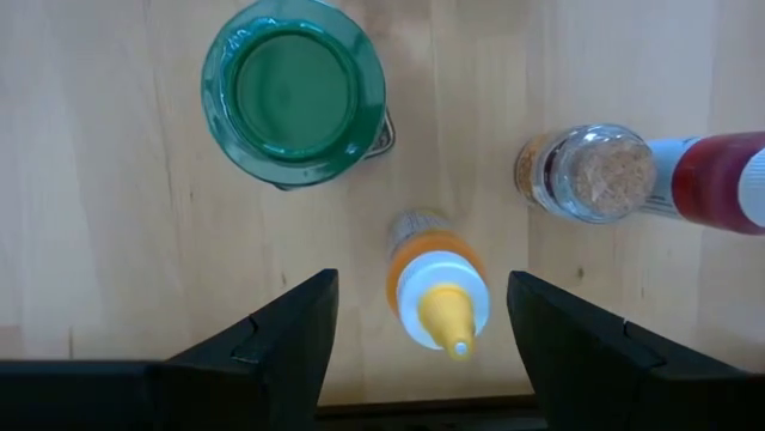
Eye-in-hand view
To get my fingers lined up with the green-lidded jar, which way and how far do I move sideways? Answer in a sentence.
That's 3.2 cm left.
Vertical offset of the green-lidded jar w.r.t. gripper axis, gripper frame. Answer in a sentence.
Shift 5.5 cm up to line up.
